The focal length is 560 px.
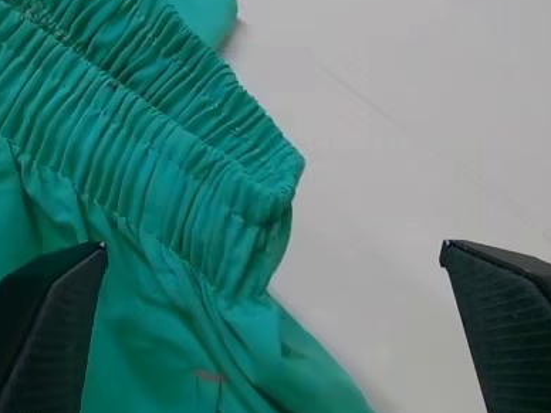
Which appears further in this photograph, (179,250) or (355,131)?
(355,131)

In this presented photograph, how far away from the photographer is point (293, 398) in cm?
13.4

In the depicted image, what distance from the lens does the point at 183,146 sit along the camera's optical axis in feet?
0.425

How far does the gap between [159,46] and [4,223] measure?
0.185 ft

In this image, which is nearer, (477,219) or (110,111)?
(110,111)

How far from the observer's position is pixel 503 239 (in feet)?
0.817

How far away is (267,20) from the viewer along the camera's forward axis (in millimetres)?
330

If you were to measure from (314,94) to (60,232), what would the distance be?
0.624 ft

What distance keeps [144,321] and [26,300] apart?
0.057 meters

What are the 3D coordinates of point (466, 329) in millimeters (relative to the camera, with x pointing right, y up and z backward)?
(33, -22, -101)

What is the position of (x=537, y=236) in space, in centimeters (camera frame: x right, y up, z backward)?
(11.3, -1.3, -25.4)

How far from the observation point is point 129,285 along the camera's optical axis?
12.4 cm

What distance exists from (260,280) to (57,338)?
67 millimetres

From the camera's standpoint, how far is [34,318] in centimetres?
6.7

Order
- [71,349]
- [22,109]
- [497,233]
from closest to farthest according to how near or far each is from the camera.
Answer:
[71,349] < [22,109] < [497,233]

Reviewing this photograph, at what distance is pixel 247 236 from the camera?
0.134 m

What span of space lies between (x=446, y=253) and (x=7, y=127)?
3.82 inches

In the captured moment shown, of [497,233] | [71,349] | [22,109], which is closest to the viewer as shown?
[71,349]

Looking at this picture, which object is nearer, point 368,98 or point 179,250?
point 179,250

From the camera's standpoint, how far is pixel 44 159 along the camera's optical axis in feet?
0.408

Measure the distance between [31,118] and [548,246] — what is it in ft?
0.717

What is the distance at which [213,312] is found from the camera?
13.0 cm

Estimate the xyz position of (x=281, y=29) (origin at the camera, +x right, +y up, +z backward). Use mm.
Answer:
(3, 103, -326)
